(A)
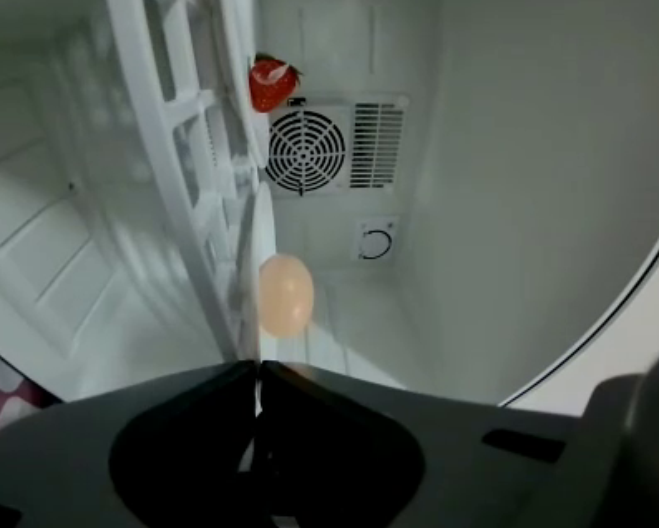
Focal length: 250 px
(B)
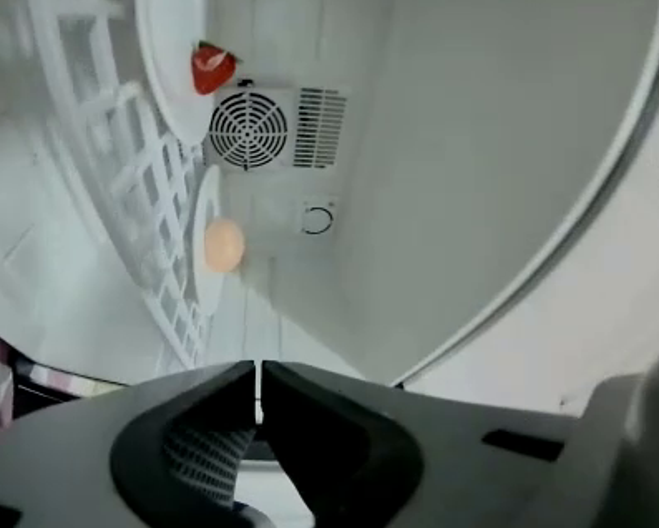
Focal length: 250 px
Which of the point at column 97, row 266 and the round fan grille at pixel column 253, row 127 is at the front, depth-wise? the round fan grille at pixel column 253, row 127
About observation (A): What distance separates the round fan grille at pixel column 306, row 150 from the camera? 21 cm
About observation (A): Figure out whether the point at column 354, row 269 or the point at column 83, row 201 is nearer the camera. the point at column 83, row 201
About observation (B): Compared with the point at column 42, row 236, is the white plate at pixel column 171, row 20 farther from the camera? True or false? false
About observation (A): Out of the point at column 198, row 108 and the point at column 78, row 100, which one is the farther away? the point at column 78, row 100
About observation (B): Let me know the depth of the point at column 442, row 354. 19 cm
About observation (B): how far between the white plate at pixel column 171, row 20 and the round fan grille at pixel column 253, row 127 13 cm
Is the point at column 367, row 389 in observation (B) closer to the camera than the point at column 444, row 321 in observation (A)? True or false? true
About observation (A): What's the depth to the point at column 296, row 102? 19 cm
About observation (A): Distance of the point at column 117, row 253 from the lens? 24 cm
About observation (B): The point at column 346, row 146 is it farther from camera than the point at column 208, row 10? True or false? true
